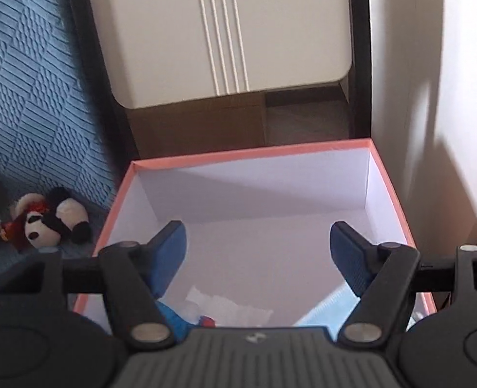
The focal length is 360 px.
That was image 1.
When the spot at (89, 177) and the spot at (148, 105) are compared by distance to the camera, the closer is the spot at (148, 105).
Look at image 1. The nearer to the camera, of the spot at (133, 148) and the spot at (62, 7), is the spot at (62, 7).
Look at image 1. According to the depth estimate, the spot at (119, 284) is 0.077 m from the camera.
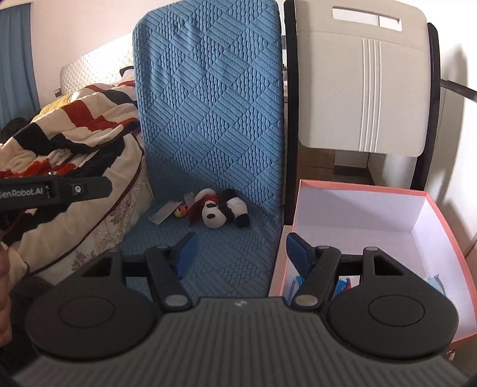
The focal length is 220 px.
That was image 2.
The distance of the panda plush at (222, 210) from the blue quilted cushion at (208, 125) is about 0.189 m.
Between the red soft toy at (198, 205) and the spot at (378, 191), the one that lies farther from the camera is the red soft toy at (198, 205).
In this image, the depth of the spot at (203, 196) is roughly 0.514 m.
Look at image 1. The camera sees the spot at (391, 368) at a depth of 0.051 m.
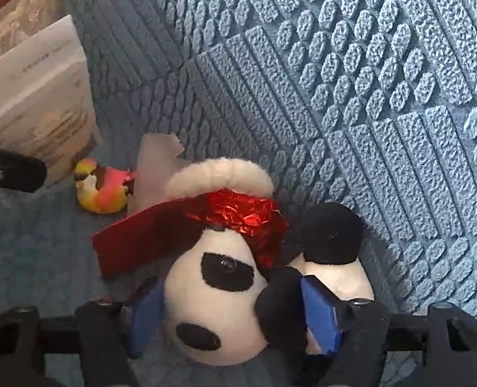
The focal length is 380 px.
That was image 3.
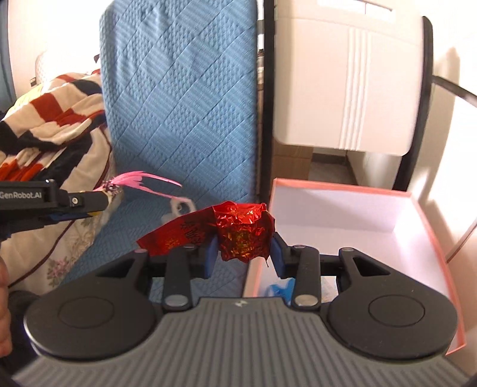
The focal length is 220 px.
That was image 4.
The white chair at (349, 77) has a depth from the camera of 0.322 m.
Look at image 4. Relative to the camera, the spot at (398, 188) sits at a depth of 0.416 m.
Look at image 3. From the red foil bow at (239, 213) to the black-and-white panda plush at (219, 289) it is 0.046 m.
